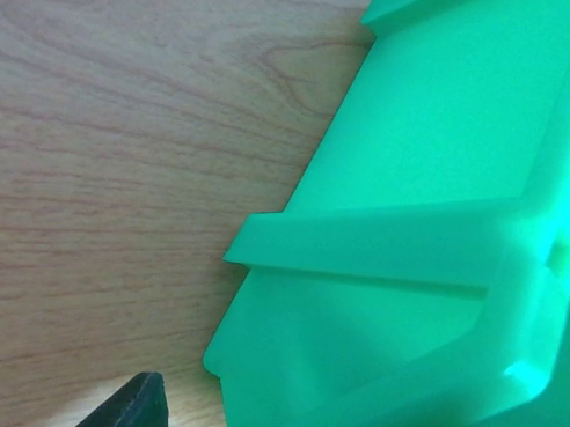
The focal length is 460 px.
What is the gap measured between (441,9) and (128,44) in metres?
0.079

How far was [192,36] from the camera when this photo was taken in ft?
0.358

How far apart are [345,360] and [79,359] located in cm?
5.6

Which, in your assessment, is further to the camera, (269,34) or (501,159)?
(269,34)

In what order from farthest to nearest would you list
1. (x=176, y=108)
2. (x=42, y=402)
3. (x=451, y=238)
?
1. (x=176, y=108)
2. (x=42, y=402)
3. (x=451, y=238)

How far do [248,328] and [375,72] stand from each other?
80mm

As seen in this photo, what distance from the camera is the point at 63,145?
9.0 centimetres

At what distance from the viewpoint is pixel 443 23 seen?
11.8 cm

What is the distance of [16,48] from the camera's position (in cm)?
8.5

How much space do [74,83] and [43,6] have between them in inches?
0.62

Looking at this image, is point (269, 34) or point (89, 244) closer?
point (89, 244)

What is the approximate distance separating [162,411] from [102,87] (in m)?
0.070

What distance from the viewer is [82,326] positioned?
91 millimetres

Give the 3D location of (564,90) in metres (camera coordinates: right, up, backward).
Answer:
(0.042, 0.018, -0.071)

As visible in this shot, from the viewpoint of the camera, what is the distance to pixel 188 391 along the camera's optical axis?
0.106 metres

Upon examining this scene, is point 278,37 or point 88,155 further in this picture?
point 278,37

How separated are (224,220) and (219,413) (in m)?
0.049

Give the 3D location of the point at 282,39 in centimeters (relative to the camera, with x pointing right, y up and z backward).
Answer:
(-0.1, 4.7, -12.6)

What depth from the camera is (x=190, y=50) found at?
10.9cm

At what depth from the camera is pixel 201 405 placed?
0.353 feet

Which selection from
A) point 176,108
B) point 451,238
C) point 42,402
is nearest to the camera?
point 451,238

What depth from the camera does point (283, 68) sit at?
12.6cm

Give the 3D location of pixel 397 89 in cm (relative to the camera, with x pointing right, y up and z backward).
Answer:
(2.8, 3.1, -11.7)
